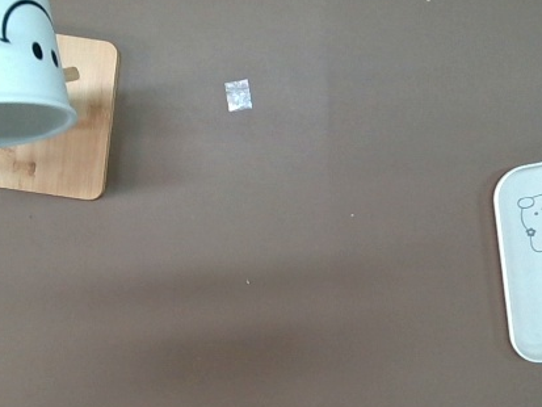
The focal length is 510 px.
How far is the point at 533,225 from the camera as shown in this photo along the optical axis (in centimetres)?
56.4

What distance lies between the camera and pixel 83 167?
1.674 feet

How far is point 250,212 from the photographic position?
53.8 cm

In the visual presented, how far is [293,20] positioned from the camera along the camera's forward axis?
53.3 cm

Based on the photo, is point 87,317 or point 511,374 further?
point 511,374

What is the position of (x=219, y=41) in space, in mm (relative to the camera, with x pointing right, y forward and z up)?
(-53, 528, 164)

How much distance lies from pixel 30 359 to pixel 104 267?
0.430ft

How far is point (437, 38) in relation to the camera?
547 millimetres

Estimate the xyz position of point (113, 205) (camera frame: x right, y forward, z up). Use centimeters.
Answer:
(-16.6, 52.5, -0.2)

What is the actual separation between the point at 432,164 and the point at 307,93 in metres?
0.152

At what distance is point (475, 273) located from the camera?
563mm

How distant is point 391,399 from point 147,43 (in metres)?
0.463

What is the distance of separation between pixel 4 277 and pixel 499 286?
1.756ft

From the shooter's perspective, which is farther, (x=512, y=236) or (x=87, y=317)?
(x=512, y=236)

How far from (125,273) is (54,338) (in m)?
0.106

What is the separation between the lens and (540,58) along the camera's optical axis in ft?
1.828

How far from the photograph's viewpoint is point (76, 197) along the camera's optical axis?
0.512m

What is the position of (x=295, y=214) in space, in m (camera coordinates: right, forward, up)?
(0.026, 0.542, -0.013)

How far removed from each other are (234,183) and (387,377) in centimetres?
27.3

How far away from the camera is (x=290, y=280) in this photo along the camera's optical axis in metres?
0.545
